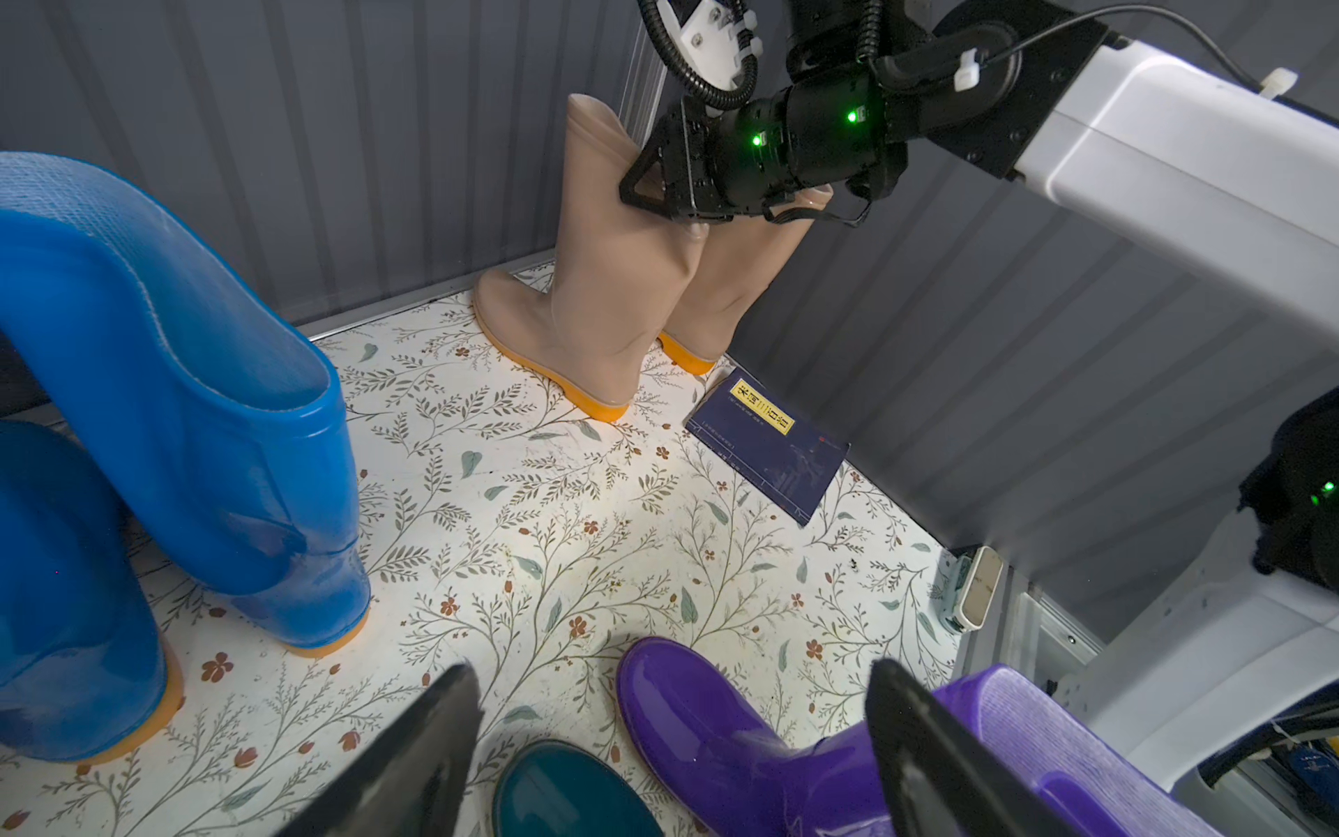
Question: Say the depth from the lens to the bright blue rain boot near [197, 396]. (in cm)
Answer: Roughly 15.2 centimeters.

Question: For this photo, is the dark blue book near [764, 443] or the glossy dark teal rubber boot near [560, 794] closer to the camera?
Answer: That would be the glossy dark teal rubber boot.

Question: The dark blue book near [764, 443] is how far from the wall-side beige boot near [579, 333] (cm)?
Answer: About 26.9 centimeters, straight-line.

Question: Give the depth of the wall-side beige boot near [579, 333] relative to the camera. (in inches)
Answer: Maybe 18.9 inches.

